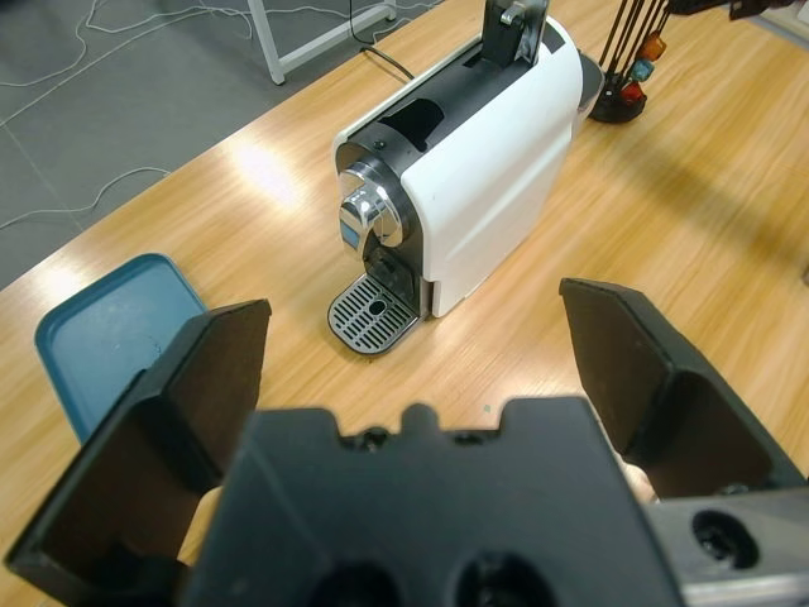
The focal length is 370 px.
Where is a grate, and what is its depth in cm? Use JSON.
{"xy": [369, 316], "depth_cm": 40.5}
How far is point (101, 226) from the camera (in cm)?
48.1
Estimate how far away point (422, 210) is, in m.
0.245
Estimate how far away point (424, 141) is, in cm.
24.2
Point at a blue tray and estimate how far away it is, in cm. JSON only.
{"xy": [108, 334], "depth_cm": 42.2}
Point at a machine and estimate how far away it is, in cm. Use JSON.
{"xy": [448, 170], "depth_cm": 24.5}
